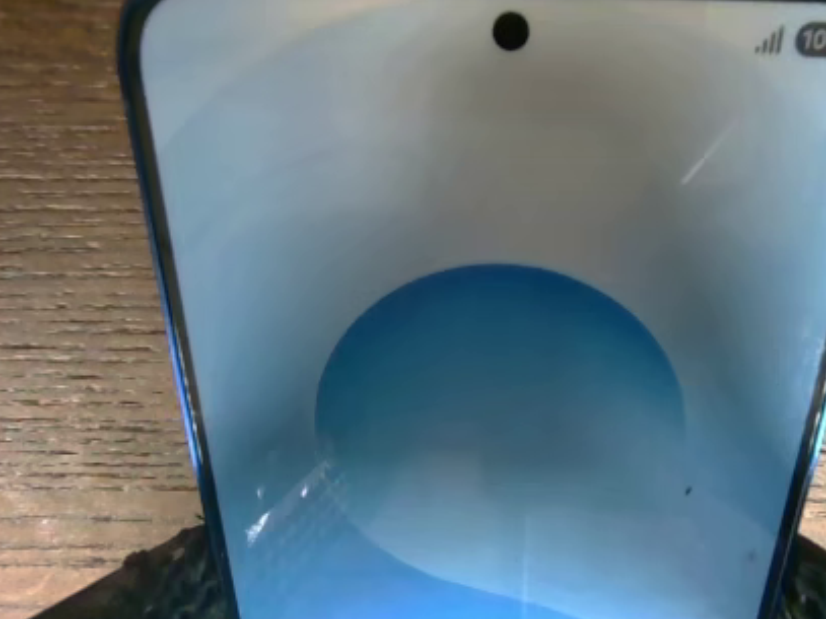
sideways and up-down fingertip shift to the phone - Right 0.002 meters, up 0.056 meters.
